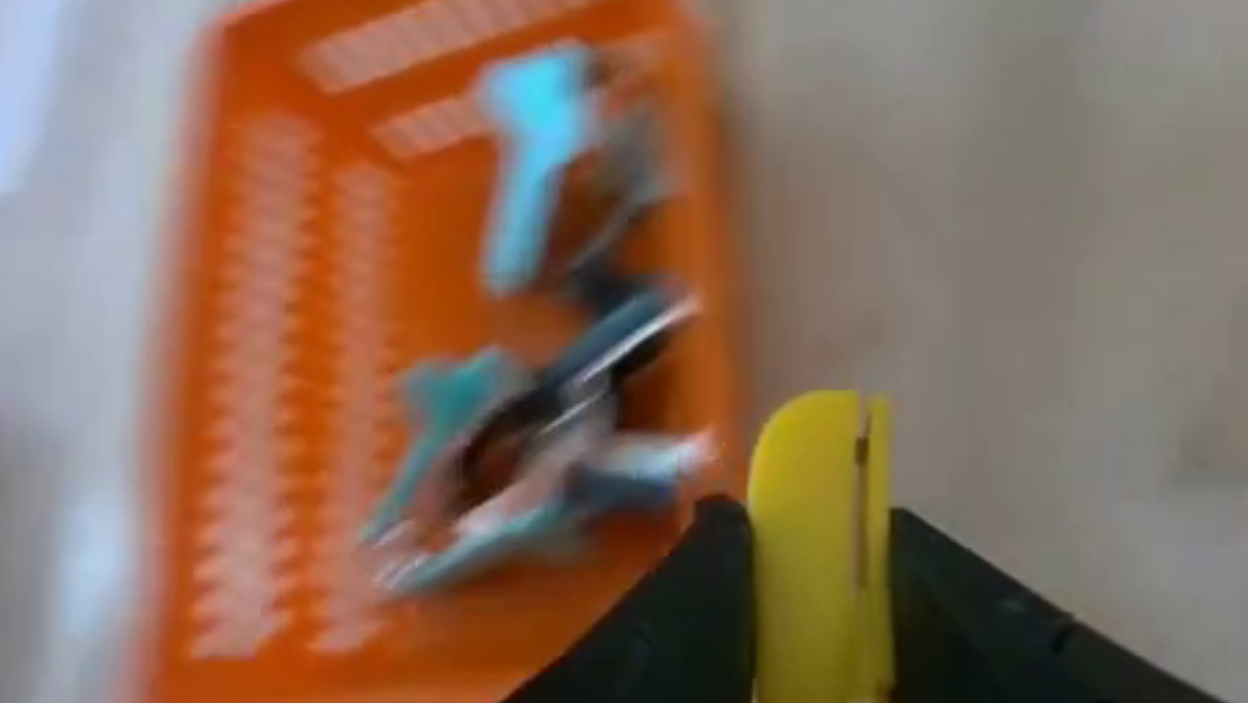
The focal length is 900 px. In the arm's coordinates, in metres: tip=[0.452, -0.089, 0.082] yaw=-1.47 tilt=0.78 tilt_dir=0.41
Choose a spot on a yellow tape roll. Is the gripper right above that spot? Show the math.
Yellow tape roll: at (809, 546)
Where the gripper would land: (815, 541)
Gap right in the image ≈ 0.003 m
Gap up in the image ≈ -0.003 m
Image right, in the arm's axes = (cos(yaw), sin(yaw)) = (cos(-1.47), sin(-1.47)) = (0.101, -0.995)
Image up, in the arm's axes = (-sin(yaw), cos(yaw)) = (0.995, 0.101)
Move = gap right * image right + gap up * image up = 0.003 * (0.101, -0.995) + (-0.003) * (0.995, 0.101) = (-0.003, -0.003) m
Goal = tip + move = (0.452, -0.089) + (-0.003, -0.003) = (0.449, -0.092) m
Distance to move = sqrt((-0.003)^2 + (-0.003)^2) = 0.004 m
Lined up (within 0.02 m)? 0.004 < 0.02, so yes
